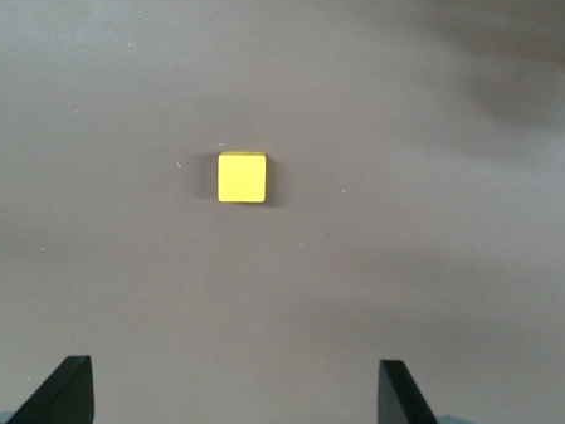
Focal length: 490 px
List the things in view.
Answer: A yellow block and two dark gripper fingers
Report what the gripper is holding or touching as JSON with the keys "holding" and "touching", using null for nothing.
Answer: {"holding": null, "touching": null}
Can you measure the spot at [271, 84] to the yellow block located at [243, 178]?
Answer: 12 centimeters
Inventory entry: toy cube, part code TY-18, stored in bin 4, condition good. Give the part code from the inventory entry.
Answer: TY-18
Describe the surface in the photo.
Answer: It is a plain, smooth grey surface with a few tiny specks on it.
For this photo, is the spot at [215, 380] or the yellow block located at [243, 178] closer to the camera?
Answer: the yellow block located at [243, 178]
